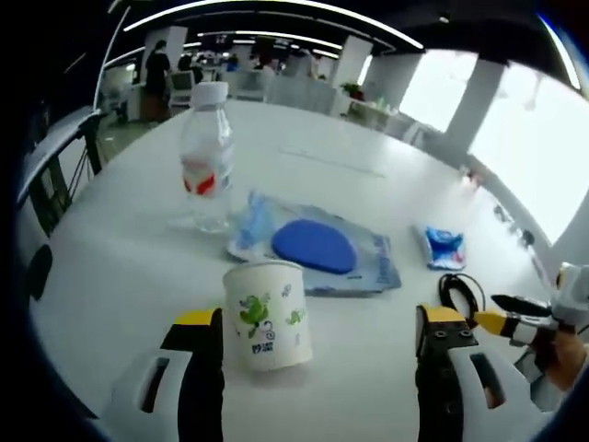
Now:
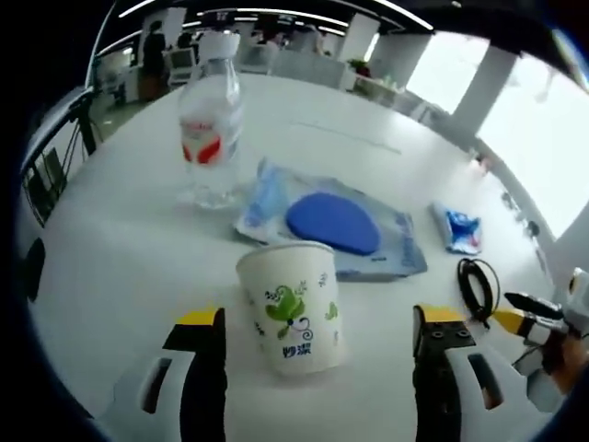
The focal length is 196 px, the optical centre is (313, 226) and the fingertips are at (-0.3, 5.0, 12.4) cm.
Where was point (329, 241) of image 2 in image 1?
[308, 262]
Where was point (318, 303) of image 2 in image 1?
[281, 310]
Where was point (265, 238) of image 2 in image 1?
[250, 259]
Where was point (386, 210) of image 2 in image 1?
[365, 233]
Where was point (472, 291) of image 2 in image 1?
[453, 304]
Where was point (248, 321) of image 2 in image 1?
[229, 328]
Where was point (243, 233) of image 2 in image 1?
[234, 254]
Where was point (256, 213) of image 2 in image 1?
[246, 238]
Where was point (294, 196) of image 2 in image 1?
[279, 223]
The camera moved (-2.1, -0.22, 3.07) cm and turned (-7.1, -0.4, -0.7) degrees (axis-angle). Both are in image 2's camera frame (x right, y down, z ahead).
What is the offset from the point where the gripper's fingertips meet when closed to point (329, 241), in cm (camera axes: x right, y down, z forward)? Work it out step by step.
Match in image 1: (308, 262)
Lens distortion: small
With the camera's turn undone = (308, 262) rotated by (7.1, 0.4, 0.7) degrees = (309, 237)
Shift in x = 309 − 329 = -20 px
Pixels from centre = 309 − 313 = -4 px
Depth = (focal length × move right − pixels from centre × move ahead) / shift = (196 × (-2.1) − (-4) × 3.07) / (-20) = (-411.6 − (-12.28)) / (-20) = -399.32 / (-20) = 20.0 cm
Right of the camera = (x − centre x) × depth / focal length = (329 − 313) × 20.0 / 196 = 1.6 cm
Down from the camera = (y − centre y) × depth / focal length = (241 − 226) × 20.0 / 196 = 1.5 cm
From the fingertips = (right, down, depth) − fingertips = (1.6, 1.5, 20.0) − (-0.3, 5.0, 12.4) = (1.9, -3.5, 7.6) cm
Between the fingers? no
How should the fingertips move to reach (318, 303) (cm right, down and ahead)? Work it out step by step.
Match in image 1: (281, 310)
Lens distortion: too large to triangulate
Depth ≈ 10.9 cm
Right of the camera ≈ 0.3 cm
Down from the camera ≈ 4.5 cm
From the fingertips = (right, down, depth) − fingertips = (0.3, 4.5, 10.9) − (-0.3, 5.0, 12.4) = (0.6, -0.5, -1.5) cm
Between the fingers? yes
